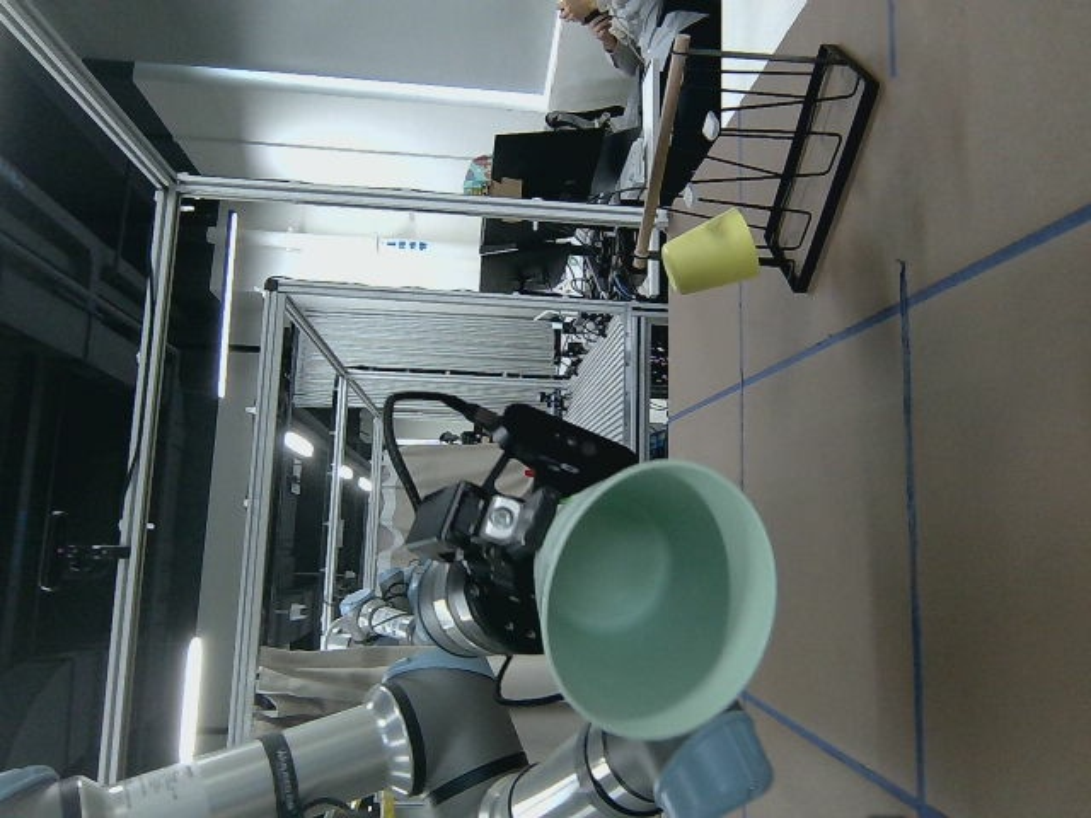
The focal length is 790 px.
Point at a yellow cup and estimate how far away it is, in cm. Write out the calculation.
Position in the image: (713, 254)
Edges: (665, 270), (753, 238)
Apparent size = sqrt((753 - 665)^2 + (270 - 238)^2) = 94 px
Actual size: about 9.3 cm
Depth = focal length * actual size / apparent size = 790 * 9.3 / 94 = 78.2 cm
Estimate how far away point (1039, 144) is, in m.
0.51
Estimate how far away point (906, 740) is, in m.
0.64
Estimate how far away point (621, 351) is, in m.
2.18
